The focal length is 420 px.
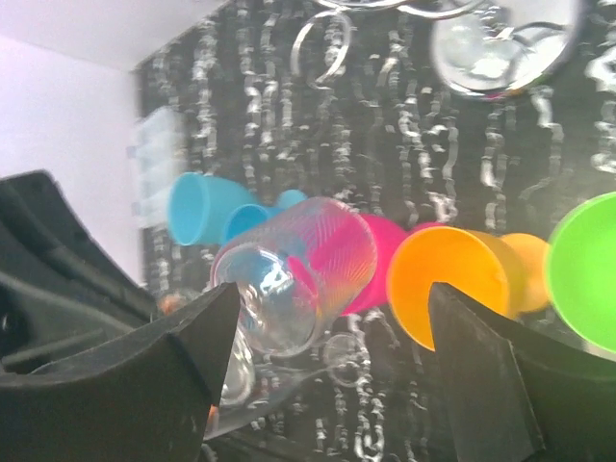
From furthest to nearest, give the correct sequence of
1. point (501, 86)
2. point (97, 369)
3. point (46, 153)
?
point (46, 153) → point (501, 86) → point (97, 369)

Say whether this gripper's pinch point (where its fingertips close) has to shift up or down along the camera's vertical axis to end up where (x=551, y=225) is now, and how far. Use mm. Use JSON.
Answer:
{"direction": "up", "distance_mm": 24}

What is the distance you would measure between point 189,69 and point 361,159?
0.455 metres

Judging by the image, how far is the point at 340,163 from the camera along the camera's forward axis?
0.541 metres

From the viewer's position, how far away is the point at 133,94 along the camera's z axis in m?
1.000

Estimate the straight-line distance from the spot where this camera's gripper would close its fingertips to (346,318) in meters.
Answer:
0.394

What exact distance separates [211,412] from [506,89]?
1.263 feet

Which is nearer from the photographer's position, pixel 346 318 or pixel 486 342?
pixel 486 342

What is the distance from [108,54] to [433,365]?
0.892 metres

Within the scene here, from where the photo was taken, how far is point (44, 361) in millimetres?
198

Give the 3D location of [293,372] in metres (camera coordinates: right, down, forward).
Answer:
(-0.020, 0.202, 0.595)

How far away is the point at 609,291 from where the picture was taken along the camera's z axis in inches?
8.06

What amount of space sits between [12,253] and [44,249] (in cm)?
1.3

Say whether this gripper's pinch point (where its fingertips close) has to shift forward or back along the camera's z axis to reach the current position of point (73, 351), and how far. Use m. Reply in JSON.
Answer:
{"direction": "forward", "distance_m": 0.047}

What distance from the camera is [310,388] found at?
57.3cm

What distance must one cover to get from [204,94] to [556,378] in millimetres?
785

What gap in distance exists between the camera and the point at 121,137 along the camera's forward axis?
0.978 meters

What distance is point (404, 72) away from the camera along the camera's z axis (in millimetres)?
477

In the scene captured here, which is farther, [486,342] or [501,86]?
[501,86]

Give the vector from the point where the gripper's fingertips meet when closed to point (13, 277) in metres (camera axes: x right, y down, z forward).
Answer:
(-0.129, 0.001, 0.037)

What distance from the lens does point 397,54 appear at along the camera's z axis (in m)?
0.484

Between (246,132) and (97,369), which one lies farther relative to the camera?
(246,132)

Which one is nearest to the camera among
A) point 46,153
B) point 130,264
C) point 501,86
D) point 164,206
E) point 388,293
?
point 388,293

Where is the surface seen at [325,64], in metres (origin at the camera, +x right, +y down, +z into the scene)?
(0.025, -0.224, 0.561)

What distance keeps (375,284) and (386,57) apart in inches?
12.33

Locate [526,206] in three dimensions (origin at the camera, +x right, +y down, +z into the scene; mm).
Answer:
(207, -23, 381)

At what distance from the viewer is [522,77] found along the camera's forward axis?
1.213 feet
